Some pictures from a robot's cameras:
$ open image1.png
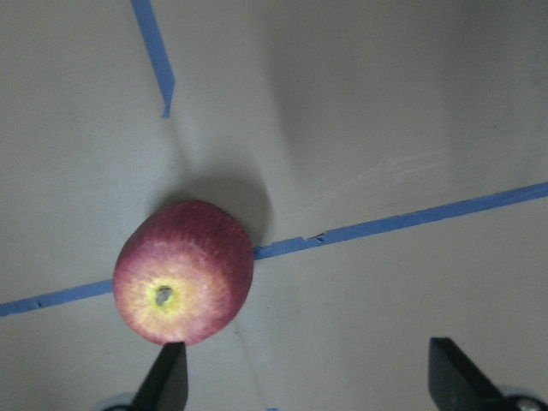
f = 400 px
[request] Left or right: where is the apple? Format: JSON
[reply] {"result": "left"}
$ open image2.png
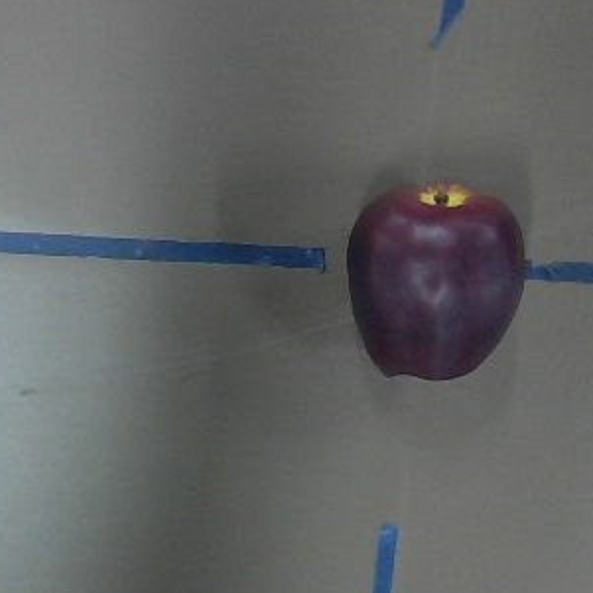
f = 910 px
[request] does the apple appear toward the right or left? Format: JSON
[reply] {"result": "right"}
